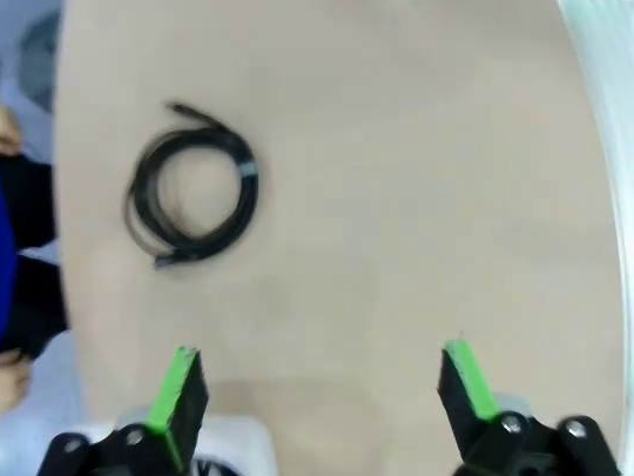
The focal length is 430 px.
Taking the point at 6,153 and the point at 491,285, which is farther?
the point at 6,153

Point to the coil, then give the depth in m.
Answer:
(191,200), 0.410 m

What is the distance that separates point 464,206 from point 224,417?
0.310 m

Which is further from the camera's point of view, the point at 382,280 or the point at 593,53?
the point at 593,53

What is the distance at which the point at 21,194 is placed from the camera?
57.9 centimetres

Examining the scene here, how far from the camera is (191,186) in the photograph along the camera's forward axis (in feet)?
1.345

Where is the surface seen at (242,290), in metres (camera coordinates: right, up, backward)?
(-0.071, -0.050, -0.400)

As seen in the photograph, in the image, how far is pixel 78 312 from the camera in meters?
0.421

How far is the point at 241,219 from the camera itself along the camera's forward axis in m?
0.388

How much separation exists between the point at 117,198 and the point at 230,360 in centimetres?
20.7

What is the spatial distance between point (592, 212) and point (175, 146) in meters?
0.420

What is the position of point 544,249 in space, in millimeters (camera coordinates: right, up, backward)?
(218, -11, -369)

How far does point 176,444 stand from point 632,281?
0.623m

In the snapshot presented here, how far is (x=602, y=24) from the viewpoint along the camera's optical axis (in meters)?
0.499

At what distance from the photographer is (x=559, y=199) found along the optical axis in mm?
368

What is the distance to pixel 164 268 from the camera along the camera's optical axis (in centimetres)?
41.0

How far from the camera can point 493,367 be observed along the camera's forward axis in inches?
14.59

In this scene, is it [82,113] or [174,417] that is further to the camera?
[82,113]
